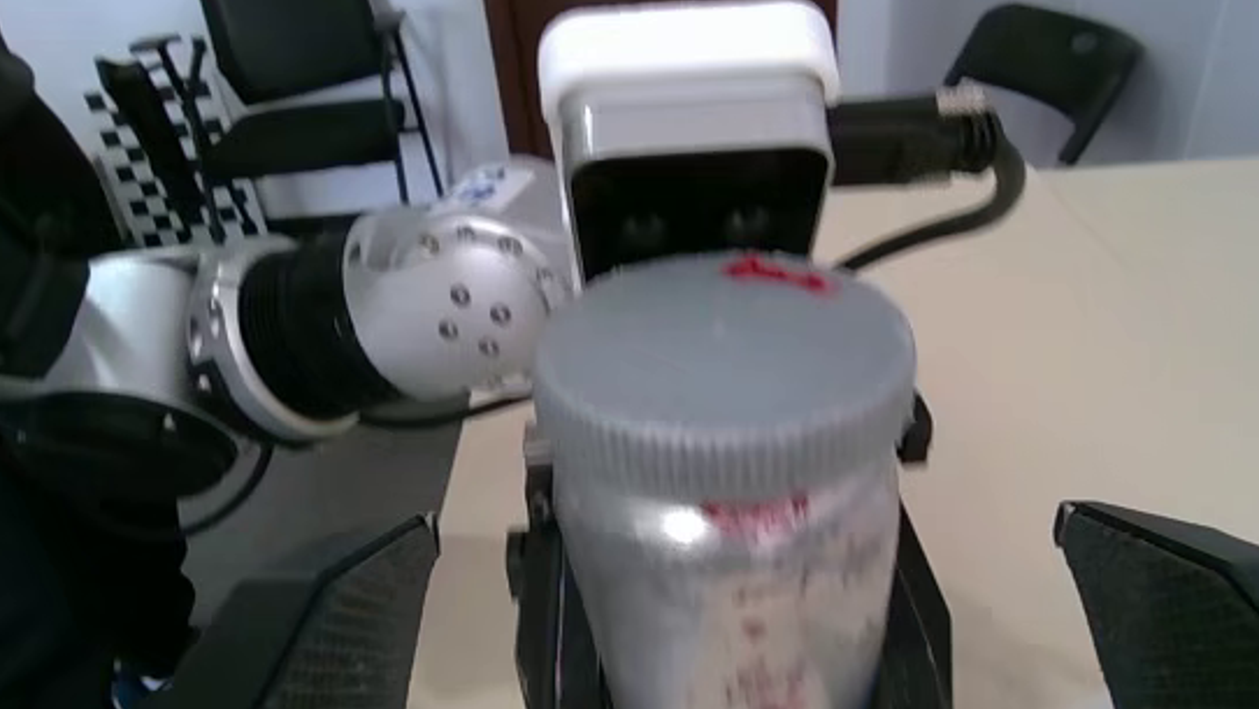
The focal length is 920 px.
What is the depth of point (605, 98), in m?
0.14
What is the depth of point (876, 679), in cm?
12.8
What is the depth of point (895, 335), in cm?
10.5
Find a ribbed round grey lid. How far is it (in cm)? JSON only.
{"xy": [698, 412], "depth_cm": 9.3}
